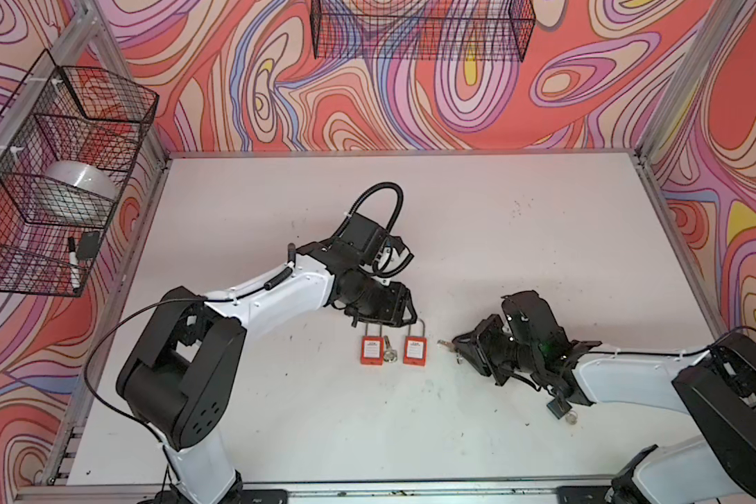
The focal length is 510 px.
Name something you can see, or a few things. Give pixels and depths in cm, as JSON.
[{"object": "small black padlock", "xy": [559, 407], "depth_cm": 85.0}, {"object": "white tape roll", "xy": [84, 194], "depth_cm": 71.6}]
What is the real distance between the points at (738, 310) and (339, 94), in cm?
91.5
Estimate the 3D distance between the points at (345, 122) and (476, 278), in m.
0.482
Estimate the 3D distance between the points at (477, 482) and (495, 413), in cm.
11.0
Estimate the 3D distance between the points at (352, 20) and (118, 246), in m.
0.682
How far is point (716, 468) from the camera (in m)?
0.507
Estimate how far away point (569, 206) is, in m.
1.138
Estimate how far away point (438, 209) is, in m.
1.137
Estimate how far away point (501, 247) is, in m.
1.063
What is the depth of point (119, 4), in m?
0.980
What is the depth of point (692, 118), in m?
1.117
